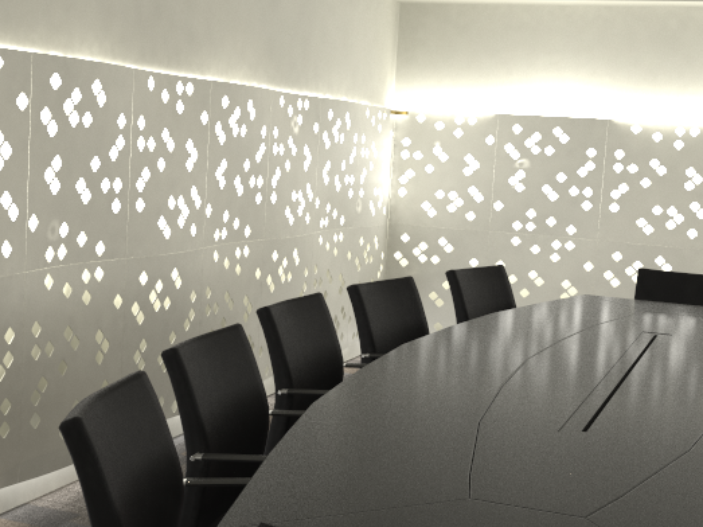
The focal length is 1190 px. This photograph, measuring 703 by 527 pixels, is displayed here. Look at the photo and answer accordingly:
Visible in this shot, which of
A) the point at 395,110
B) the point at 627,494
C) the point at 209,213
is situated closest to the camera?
the point at 627,494

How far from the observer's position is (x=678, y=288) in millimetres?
4950

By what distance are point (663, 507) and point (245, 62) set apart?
3.48 metres

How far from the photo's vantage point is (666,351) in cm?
347

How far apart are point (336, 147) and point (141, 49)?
74.7 inches

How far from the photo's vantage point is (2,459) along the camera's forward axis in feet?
11.6

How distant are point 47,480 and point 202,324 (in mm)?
1048

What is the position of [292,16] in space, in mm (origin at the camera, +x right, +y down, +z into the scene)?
(-271, -1125, 5444)

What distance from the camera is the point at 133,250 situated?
414cm

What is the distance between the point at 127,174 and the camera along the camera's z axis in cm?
406

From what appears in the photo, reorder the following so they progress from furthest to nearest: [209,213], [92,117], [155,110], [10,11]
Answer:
[209,213]
[155,110]
[92,117]
[10,11]

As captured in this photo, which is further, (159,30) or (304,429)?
(159,30)

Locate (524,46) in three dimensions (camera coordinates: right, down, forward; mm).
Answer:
(966, -1211, 6711)

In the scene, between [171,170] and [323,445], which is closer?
[323,445]

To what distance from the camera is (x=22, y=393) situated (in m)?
3.58

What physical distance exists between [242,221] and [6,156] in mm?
1633

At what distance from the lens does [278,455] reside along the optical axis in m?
2.05

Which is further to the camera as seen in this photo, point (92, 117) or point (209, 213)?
point (209, 213)

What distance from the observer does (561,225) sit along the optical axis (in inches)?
259

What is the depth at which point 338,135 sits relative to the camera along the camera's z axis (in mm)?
5957

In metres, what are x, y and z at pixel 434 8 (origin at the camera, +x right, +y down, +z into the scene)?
(0.47, -1.46, 6.86)

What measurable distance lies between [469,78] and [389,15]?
1.91 feet

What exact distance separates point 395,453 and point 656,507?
461 mm
